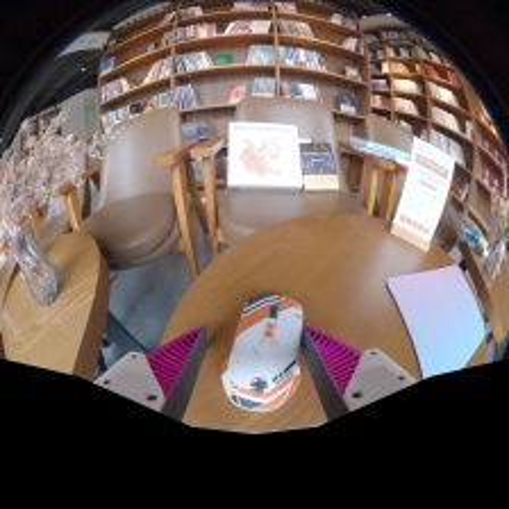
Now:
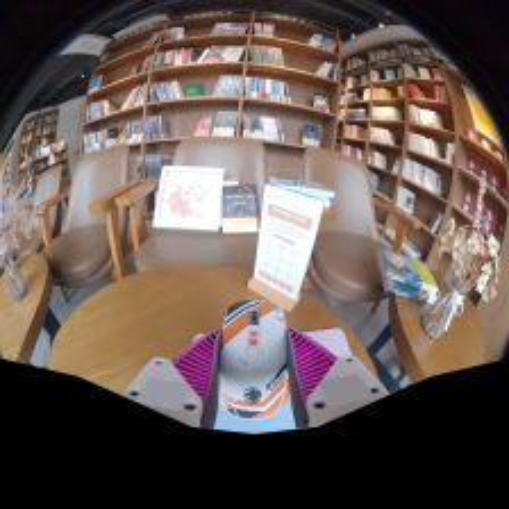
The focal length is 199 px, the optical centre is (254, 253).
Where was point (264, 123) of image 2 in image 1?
[303, 89]
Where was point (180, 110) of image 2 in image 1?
[210, 79]
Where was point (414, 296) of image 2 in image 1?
[476, 247]
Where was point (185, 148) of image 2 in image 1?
[247, 106]
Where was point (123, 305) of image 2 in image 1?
[280, 262]
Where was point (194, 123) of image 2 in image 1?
[227, 92]
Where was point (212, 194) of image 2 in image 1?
[288, 150]
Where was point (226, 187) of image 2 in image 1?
[301, 144]
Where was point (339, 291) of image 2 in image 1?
hidden
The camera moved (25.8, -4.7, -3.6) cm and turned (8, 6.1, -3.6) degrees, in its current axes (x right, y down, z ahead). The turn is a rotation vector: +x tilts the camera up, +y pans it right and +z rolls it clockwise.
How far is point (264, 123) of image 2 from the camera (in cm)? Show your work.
Same point in image 1: (303, 89)
Lens distortion: too large to triangulate
Estimated depth: about 140.8 cm
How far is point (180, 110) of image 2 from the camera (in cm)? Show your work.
Same point in image 1: (210, 79)
Lens distortion: too large to triangulate
Estimated depth: about 142.9 cm
